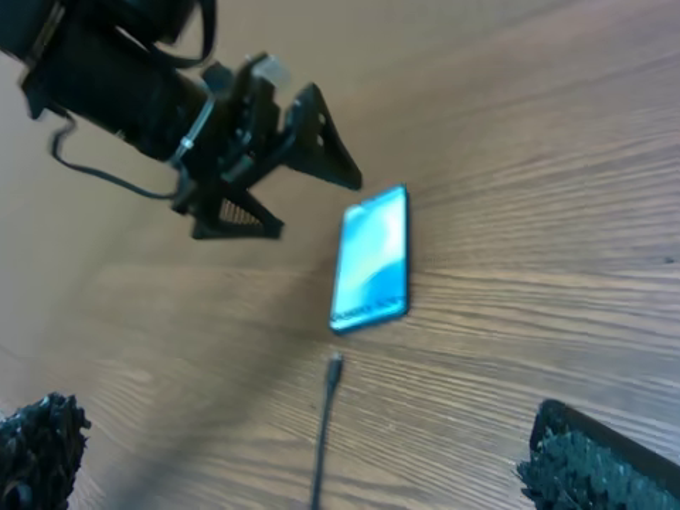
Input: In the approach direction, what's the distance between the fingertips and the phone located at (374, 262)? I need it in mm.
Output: 306 millimeters
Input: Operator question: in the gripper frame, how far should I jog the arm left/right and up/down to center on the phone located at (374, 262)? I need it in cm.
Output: Right by 5.6 centimeters, down by 11.1 centimeters
